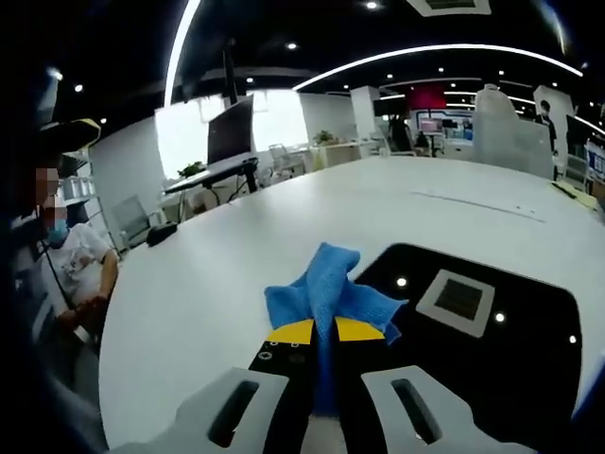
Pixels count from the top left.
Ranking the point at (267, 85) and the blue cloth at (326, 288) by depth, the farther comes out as the point at (267, 85).
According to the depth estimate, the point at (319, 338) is four inches from the camera.
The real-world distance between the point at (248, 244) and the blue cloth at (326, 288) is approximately eight inches.
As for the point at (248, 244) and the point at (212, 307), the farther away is the point at (248, 244).
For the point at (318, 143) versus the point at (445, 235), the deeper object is the point at (318, 143).
